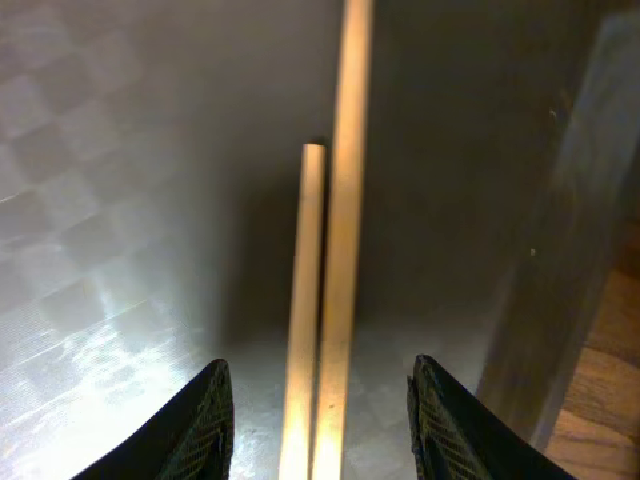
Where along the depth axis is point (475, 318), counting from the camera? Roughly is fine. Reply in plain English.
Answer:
I'd say 12 cm.
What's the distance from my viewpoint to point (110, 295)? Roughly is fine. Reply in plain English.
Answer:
I'd say 11 cm.
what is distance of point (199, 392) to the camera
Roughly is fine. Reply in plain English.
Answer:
It's 8 cm away.
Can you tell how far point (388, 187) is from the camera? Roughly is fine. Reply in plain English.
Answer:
That's 12 cm.
